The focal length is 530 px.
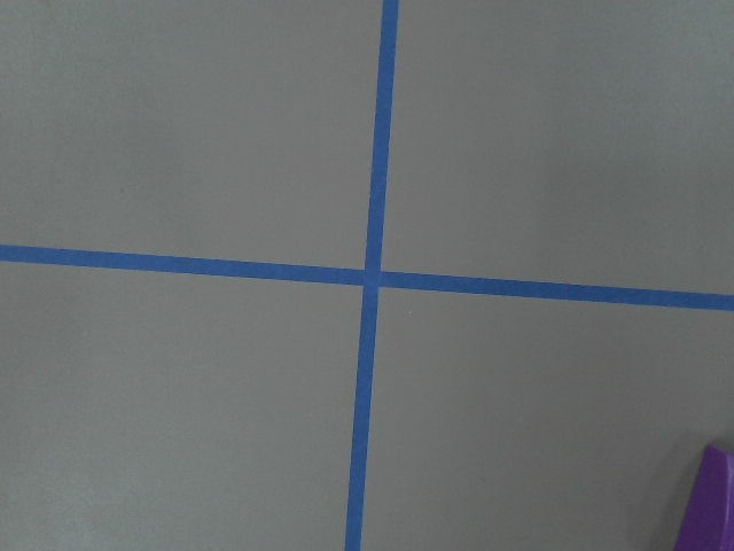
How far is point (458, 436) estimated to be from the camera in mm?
337

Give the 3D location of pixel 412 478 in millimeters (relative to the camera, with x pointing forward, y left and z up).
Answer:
(338, -28, -126)

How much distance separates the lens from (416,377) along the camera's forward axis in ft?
1.105

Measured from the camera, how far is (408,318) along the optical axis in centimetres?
33.6

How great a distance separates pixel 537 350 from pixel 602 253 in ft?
0.242

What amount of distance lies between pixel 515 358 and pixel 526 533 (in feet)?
0.365

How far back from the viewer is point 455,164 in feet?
1.098

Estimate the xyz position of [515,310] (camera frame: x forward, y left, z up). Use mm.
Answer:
(336, -93, -20)

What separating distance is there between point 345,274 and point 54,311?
18.5cm

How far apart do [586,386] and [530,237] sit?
101mm

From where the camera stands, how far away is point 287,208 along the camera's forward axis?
33.5 cm

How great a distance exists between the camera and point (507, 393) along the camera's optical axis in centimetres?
33.7

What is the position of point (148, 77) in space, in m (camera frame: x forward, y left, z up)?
(0.334, 0.137, 0.126)

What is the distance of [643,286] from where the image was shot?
336 millimetres

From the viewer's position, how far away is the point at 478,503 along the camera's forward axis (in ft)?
1.108

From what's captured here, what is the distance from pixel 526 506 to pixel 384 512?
90 mm

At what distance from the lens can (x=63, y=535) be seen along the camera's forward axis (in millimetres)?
338

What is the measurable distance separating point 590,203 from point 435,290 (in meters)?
0.112
